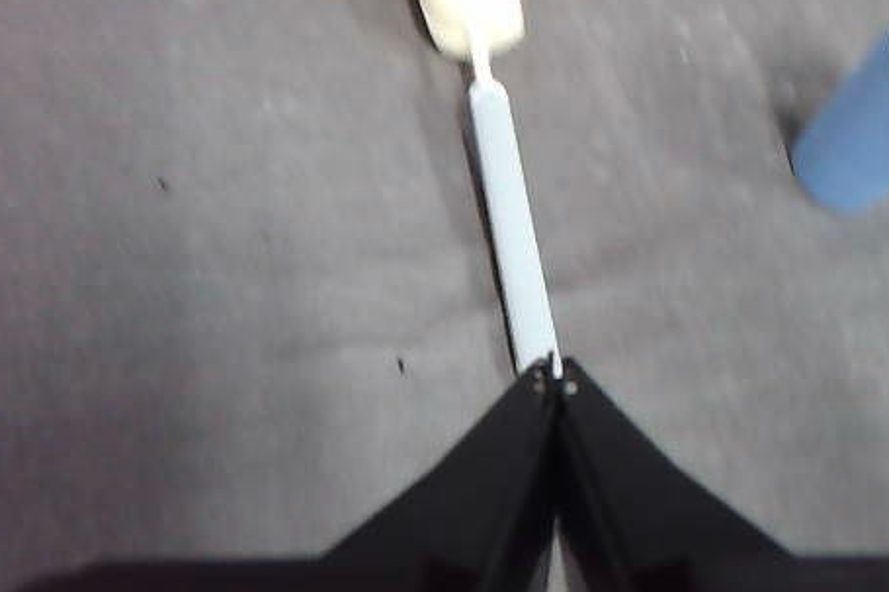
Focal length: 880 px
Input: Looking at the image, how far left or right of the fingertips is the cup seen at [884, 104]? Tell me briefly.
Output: 16.3cm right.
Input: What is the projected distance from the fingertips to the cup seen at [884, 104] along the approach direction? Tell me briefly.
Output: Around 31.5cm to go.
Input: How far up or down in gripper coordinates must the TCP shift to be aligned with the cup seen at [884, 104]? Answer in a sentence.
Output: Go 3.4cm down.
